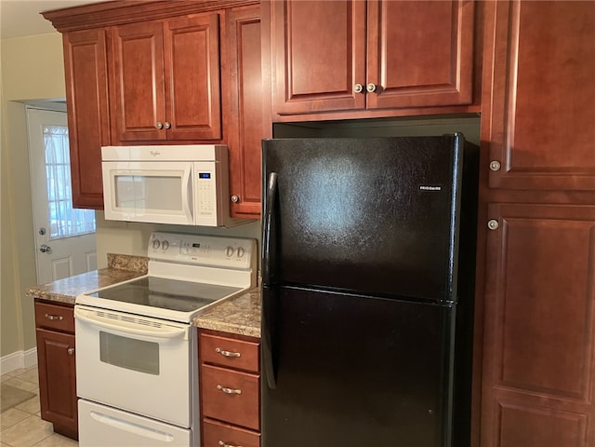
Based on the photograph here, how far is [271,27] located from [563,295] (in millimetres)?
1465

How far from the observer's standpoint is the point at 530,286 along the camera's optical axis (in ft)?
5.42

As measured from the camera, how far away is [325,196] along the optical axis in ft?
5.68

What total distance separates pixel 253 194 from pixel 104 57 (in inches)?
45.7

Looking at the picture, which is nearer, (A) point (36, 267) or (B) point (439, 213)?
(B) point (439, 213)

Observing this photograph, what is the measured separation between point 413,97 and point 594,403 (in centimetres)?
119

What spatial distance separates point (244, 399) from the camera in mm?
2184

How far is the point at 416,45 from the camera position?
1748 millimetres

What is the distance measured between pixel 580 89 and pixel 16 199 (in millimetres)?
3733

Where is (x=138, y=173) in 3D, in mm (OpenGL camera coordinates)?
(-847, 264, -2625)

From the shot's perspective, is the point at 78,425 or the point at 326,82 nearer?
the point at 326,82

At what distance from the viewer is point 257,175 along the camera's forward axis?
2.44m

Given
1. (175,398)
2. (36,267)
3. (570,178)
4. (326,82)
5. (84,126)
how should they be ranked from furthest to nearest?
(36,267) > (84,126) > (175,398) > (326,82) > (570,178)

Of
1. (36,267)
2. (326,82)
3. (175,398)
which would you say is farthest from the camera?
(36,267)

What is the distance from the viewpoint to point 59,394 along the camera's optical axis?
2.80m

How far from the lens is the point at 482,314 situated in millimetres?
1731

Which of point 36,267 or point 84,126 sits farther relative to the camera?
point 36,267

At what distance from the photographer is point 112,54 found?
269 centimetres

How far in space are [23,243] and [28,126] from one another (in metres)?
0.90

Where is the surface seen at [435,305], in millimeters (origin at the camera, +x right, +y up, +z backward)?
(450, -268, -1609)

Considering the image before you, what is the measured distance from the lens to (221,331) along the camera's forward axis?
7.23ft

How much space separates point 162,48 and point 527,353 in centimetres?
218

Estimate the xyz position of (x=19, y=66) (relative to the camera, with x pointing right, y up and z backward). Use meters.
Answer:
(-2.00, 1.13, -3.56)
